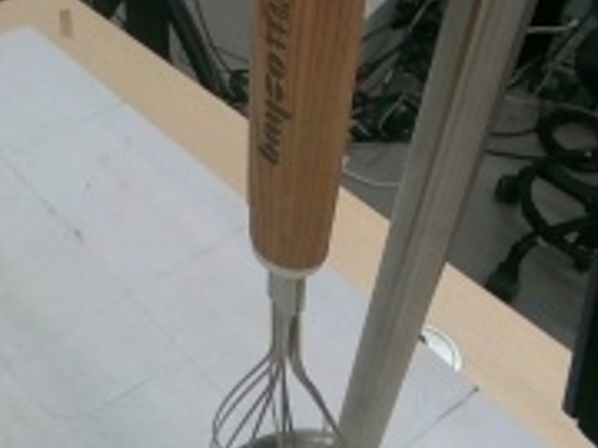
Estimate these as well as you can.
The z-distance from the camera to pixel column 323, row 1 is 129 mm.
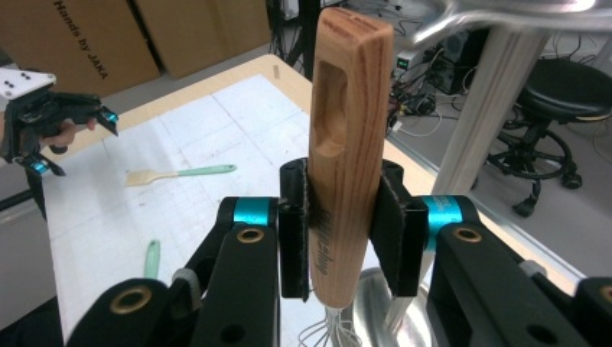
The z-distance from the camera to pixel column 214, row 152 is 609 mm.
